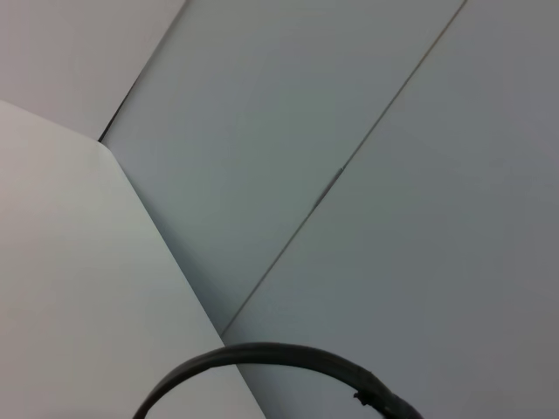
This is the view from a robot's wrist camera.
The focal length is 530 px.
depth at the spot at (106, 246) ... 0.529 m
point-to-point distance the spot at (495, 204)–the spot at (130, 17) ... 0.533 m
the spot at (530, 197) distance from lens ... 0.399 m
